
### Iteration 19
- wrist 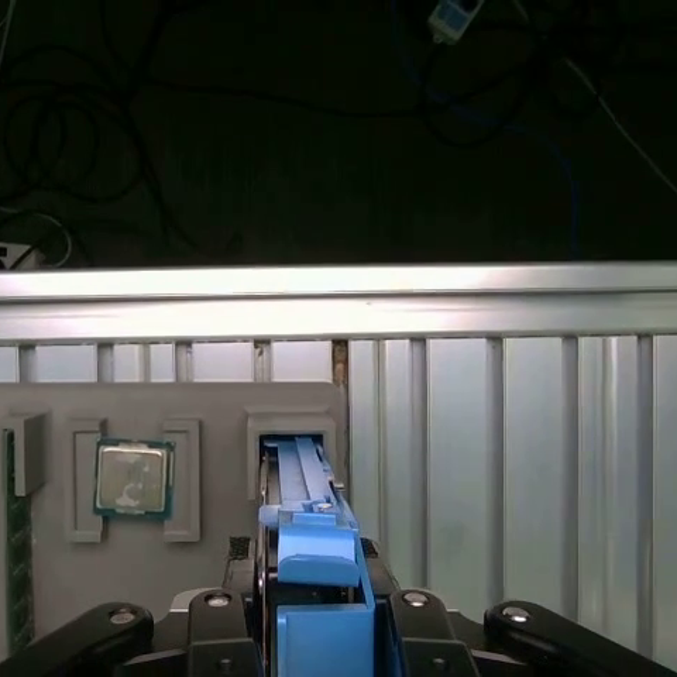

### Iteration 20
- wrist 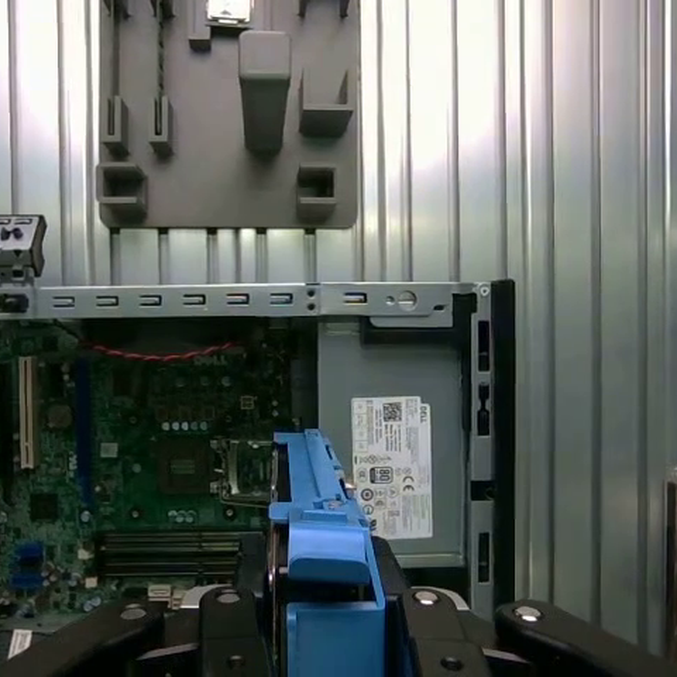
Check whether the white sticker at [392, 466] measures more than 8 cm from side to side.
no
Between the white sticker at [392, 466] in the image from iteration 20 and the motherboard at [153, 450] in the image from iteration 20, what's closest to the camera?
the white sticker
